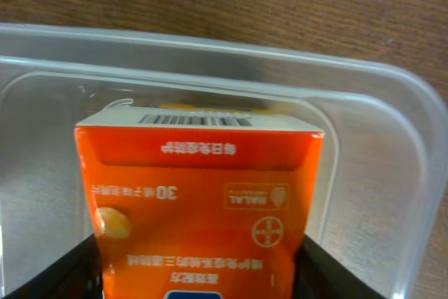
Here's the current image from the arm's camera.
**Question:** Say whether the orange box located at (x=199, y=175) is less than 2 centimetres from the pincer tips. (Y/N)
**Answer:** N.

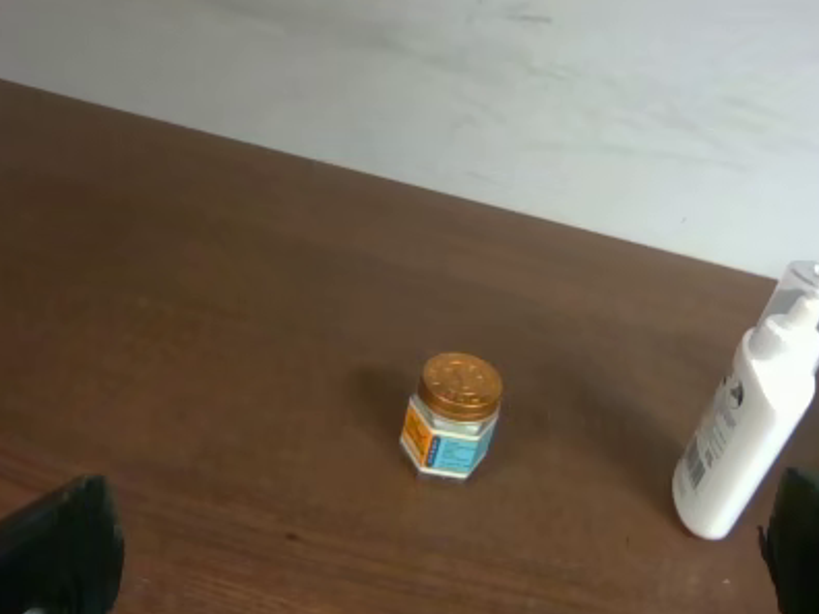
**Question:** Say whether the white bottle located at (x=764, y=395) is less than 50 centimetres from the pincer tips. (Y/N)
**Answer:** Y.

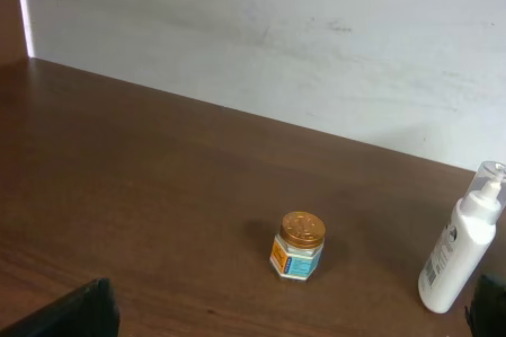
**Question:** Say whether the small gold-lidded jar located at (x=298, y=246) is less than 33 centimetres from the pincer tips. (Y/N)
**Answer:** Y.

